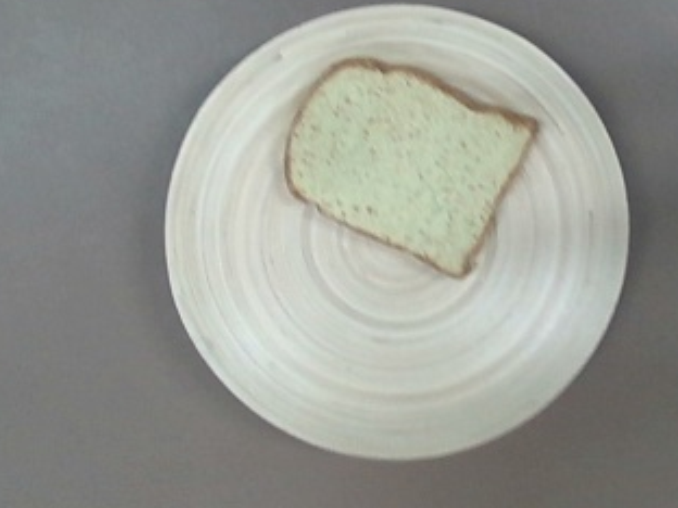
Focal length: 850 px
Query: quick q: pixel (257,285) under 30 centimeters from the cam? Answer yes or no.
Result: No.
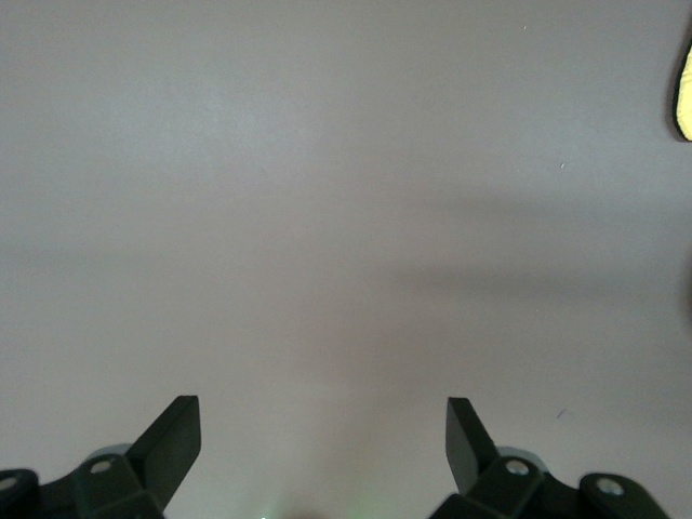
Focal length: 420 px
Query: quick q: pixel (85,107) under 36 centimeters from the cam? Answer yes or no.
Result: No.
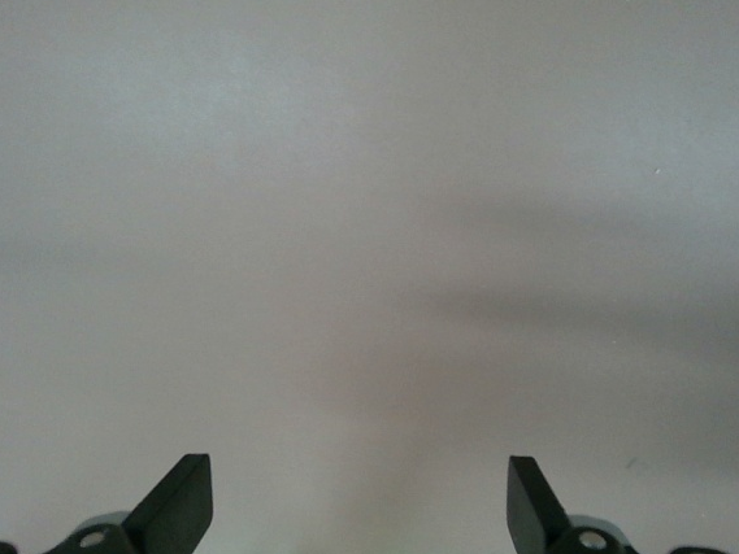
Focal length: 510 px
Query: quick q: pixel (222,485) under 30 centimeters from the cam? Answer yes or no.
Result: No.
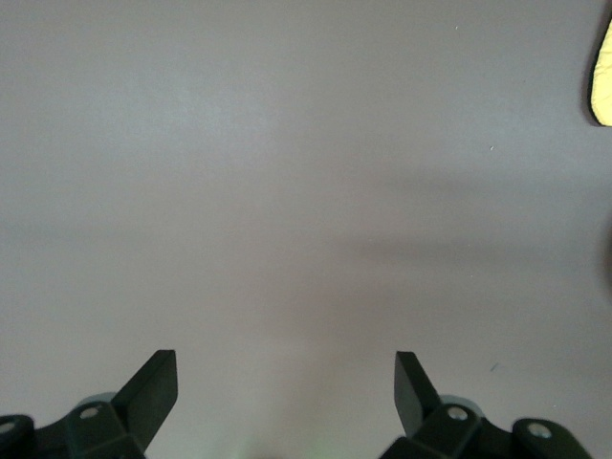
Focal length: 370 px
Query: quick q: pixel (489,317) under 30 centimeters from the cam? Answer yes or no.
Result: No.
